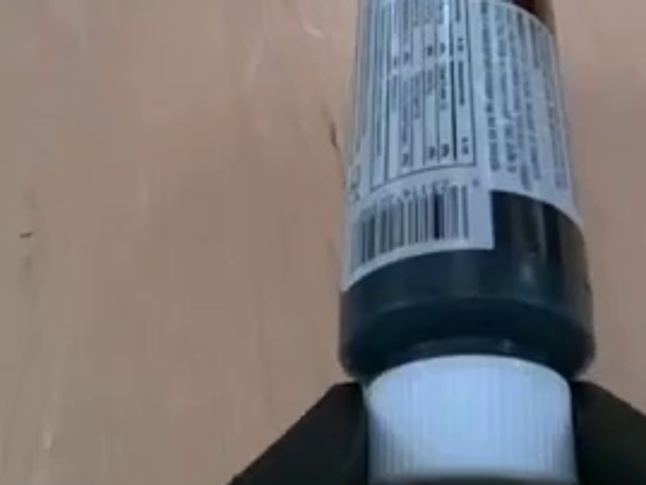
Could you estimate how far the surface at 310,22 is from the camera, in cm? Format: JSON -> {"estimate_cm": 17.9}
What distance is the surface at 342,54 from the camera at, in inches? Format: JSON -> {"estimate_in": 6.7}
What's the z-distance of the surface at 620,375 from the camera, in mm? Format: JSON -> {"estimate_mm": 115}
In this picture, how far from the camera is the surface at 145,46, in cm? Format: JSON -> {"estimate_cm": 18.7}
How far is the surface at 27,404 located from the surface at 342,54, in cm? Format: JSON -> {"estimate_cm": 9.4}
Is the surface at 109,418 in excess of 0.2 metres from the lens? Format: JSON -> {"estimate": false}
